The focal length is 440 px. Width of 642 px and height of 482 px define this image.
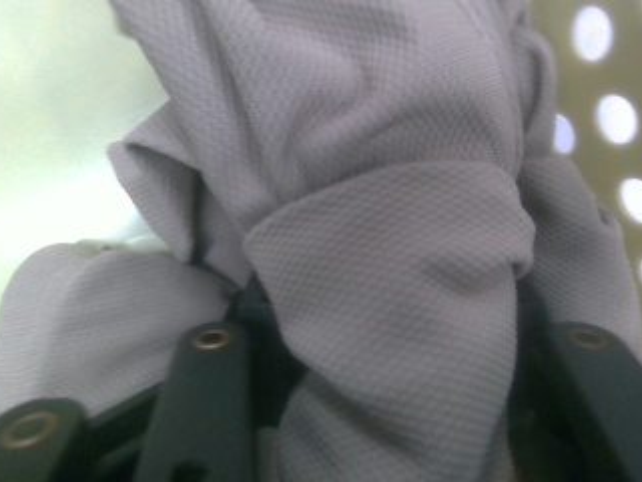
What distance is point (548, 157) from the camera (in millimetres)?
88

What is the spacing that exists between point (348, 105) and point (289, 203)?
18 mm

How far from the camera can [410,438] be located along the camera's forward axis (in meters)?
0.064

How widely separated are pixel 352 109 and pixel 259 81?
0.049 ft

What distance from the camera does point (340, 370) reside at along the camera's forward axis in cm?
6.6

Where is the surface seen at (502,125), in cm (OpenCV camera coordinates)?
(3.2, -2.0, 7.6)

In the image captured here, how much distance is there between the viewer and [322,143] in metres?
0.068

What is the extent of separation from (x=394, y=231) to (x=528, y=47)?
56 millimetres

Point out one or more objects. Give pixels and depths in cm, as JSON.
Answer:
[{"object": "crumpled grey cloth", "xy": [390, 201], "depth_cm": 6.6}]

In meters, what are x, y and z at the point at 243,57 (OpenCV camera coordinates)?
(-0.012, -0.028, 0.066)

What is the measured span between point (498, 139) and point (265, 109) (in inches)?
1.59

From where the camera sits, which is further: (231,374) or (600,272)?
(600,272)

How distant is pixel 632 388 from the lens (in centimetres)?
5.8

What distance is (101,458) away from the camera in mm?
62

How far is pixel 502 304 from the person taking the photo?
0.070m

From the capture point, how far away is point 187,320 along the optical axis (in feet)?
0.293
